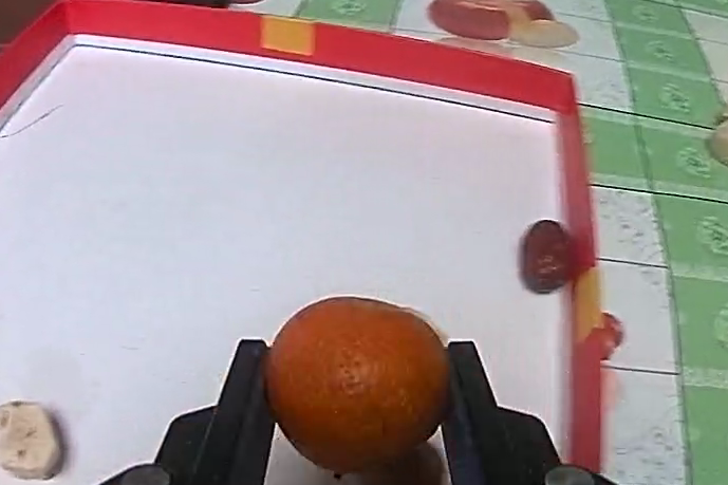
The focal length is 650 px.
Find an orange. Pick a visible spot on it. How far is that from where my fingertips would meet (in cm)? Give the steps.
Where the fingertips would meet: pixel (356, 359), depth ≈ 13.1 cm
Orange: pixel (354, 374), depth ≈ 10.0 cm
Ahead = object depth - fingertip depth = 10.0 - 13.1 = -3.1 cm
Right of the fingertips ≈ 0.0 cm
Down from the fingertips ≈ -0.6 cm
Distance = √(ahead² + right² + down²) = √((-3.1)² + 0.0² + (-0.6)²) = 3.2 cm
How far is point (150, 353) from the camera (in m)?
0.201
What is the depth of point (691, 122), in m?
0.315
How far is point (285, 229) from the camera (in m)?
0.243
